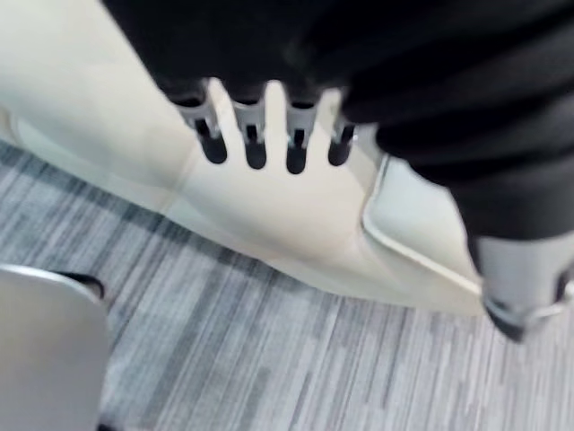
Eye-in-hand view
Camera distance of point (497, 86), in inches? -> Around 3 in.
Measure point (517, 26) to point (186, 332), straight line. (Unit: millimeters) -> Roughly 609 mm in a straight line.
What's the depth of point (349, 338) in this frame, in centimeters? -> 73 cm from the camera.
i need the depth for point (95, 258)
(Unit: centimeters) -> Roughly 49 cm from the viewpoint.
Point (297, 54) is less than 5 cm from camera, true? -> No
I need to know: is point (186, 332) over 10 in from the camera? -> Yes
